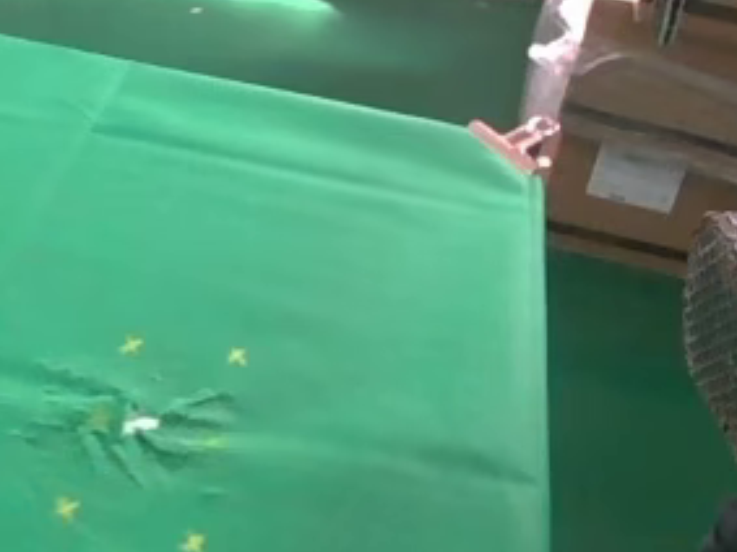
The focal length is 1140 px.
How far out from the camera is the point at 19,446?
1.928ft

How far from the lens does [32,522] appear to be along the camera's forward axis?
0.55 m

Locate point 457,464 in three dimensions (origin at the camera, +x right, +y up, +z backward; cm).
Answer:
(4.6, -10.1, -62.8)

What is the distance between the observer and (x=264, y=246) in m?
0.76

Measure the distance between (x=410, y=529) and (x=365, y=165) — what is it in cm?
34.0

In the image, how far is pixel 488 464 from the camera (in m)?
0.63

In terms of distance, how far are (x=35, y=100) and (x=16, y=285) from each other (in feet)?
0.75

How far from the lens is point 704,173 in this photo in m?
1.89

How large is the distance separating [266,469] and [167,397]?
0.241 ft

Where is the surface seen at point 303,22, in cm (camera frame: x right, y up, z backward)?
(-15.3, 58.1, -256.0)

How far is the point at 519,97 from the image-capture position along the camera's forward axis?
241.3cm

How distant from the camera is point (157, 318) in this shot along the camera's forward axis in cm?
68.3

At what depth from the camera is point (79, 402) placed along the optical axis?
619 mm

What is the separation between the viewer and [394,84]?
2.38 meters

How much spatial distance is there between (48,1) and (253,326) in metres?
2.00

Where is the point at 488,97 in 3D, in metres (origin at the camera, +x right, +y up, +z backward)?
(0.245, 0.377, -2.398)

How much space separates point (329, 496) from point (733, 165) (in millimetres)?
1450

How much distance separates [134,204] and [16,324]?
14.5cm
